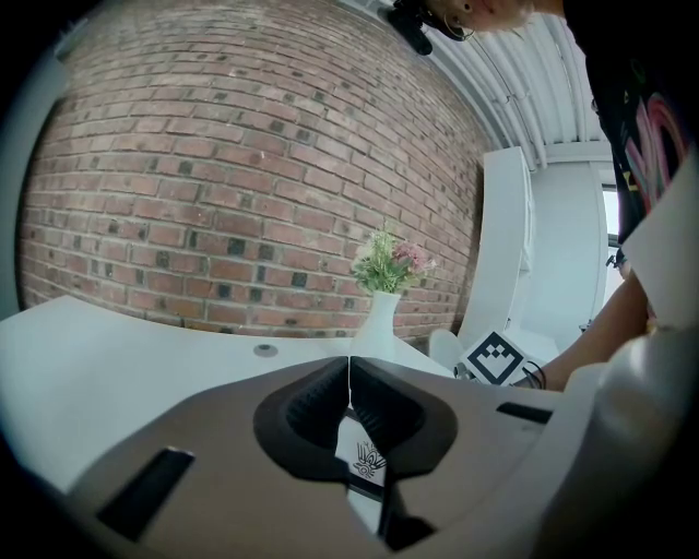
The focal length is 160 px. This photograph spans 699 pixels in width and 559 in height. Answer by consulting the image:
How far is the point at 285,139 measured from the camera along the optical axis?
37.2 centimetres

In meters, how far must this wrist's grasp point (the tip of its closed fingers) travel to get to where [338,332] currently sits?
0.48

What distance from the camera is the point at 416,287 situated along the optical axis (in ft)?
2.39

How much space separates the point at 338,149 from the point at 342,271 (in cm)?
39.9

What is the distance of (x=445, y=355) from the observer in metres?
0.68

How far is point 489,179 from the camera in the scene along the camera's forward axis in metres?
0.81

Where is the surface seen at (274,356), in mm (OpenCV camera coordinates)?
(-183, 189, 354)

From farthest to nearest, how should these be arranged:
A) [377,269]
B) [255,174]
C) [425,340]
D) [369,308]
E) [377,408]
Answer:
[425,340], [369,308], [255,174], [377,269], [377,408]

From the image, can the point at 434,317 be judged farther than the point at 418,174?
Yes

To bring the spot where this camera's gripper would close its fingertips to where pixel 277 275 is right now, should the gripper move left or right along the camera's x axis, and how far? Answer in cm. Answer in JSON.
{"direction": "left", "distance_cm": 21.1}

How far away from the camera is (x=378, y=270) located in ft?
1.02

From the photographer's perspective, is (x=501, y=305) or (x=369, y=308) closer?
(x=369, y=308)

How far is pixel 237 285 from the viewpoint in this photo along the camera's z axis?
1.276 feet

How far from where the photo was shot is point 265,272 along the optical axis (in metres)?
0.42

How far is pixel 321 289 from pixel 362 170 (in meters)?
0.42

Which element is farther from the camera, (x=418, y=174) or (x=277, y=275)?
(x=418, y=174)

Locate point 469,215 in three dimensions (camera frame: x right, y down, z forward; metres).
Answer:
(0.755, -0.398, 0.893)

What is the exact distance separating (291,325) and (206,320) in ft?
0.79

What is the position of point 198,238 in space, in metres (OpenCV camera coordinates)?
(-0.384, -0.098, 0.323)

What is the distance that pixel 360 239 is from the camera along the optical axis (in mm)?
545

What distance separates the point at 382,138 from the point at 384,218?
1.061 feet

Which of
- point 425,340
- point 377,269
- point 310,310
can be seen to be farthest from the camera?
point 425,340

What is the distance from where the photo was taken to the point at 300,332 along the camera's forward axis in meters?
0.49

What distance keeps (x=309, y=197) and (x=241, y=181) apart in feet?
0.62

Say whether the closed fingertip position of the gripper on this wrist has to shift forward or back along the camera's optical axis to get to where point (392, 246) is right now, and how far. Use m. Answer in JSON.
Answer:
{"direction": "forward", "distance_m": 0.200}

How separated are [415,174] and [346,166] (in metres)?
0.34

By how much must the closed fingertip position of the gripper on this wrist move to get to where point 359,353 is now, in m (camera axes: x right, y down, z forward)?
(0.010, 0.104, 0.216)
